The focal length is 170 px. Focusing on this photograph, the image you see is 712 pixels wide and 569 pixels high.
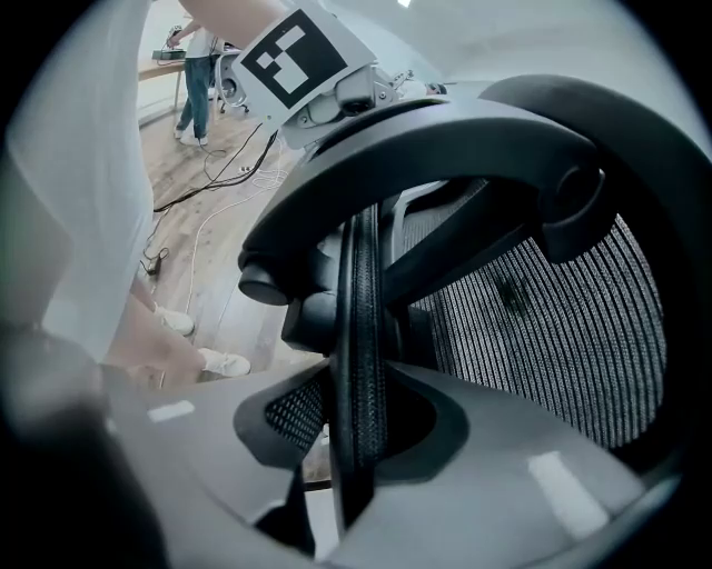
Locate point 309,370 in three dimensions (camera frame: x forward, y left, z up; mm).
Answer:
(83, 26, -49)

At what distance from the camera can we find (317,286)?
0.334ft

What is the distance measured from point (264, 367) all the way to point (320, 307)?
1.000 meters

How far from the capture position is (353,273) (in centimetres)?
10.8

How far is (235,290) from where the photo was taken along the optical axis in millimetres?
910

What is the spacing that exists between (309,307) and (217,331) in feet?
3.478

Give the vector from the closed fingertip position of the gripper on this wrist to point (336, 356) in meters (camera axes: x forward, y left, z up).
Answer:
(-0.017, 0.005, 0.011)

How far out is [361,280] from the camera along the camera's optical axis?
10.7cm

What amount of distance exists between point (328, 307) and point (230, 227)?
1.350 meters

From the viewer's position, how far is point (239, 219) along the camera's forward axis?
1.074m

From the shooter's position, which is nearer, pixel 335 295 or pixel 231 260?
pixel 335 295

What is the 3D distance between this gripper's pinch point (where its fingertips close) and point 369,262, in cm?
6.7

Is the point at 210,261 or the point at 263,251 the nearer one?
the point at 263,251

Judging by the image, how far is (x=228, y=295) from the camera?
87.9 cm

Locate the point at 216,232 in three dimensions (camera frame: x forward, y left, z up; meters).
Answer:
(0.944, 0.988, 0.337)

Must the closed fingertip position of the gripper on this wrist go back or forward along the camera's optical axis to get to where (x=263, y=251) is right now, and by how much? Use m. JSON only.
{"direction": "back", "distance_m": 0.022}

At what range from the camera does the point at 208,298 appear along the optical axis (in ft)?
2.640

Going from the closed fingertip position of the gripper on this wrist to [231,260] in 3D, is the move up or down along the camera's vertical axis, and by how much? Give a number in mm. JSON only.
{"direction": "up", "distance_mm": 187}

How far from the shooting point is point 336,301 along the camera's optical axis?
10.3 cm

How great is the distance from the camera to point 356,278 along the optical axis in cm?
10.7

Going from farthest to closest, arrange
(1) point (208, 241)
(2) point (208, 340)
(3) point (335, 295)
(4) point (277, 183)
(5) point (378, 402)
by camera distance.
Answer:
(4) point (277, 183) > (1) point (208, 241) > (2) point (208, 340) > (3) point (335, 295) > (5) point (378, 402)

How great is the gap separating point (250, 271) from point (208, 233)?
1314 millimetres

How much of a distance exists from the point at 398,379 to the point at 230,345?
3.508 ft

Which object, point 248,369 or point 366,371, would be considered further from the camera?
point 248,369

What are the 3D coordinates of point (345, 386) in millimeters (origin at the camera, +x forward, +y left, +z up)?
(79, 6, -55)

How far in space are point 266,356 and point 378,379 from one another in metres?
1.013

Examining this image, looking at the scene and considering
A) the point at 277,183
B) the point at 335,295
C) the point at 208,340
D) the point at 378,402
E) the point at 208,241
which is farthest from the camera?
the point at 277,183
